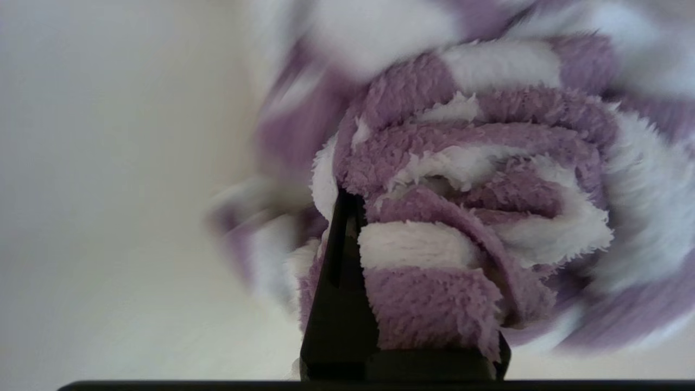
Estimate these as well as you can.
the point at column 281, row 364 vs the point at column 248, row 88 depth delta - 3.2 centimeters
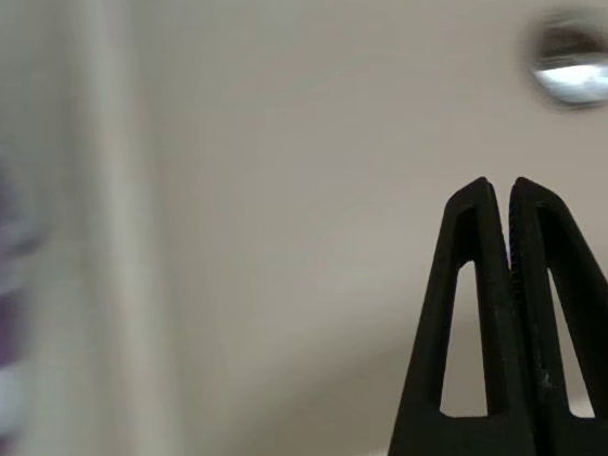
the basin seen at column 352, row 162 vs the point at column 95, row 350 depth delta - 7.9 centimeters
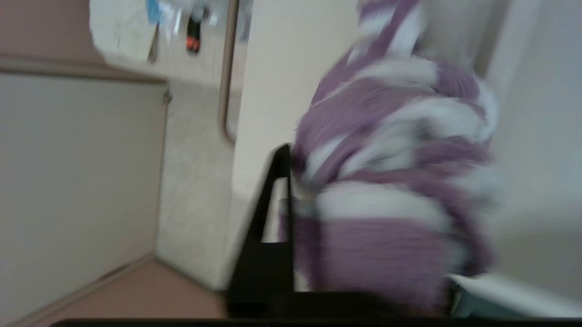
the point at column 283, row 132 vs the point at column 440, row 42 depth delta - 8.6 centimeters
